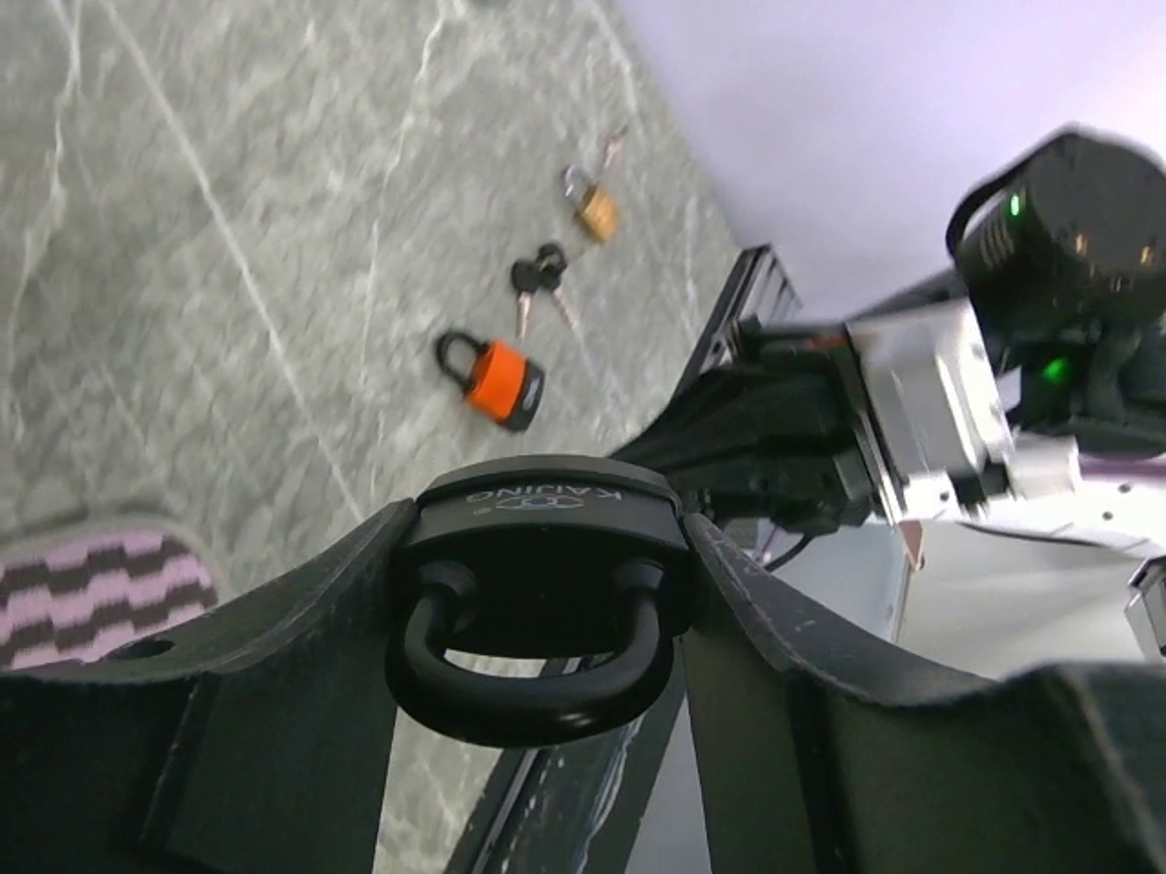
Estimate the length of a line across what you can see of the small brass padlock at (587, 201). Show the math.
Real span ≈ 5.6 cm
Edge pixels: (563, 177), (616, 230)
Span in the image = √((616 − 563)² + (230 − 177)²) = 75 px
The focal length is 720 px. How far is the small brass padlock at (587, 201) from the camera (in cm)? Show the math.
Depth = focal length × real span ÷ span in the image = 720 × 5.6 ÷ 75 = 53.8 cm
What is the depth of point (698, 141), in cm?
69.9
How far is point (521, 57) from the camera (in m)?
0.49
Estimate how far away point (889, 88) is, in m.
0.59
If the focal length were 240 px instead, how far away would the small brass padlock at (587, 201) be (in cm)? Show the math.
Depth = focal length × real span ÷ span in the image = 240 × 5.6 ÷ 75 = 17.9 cm
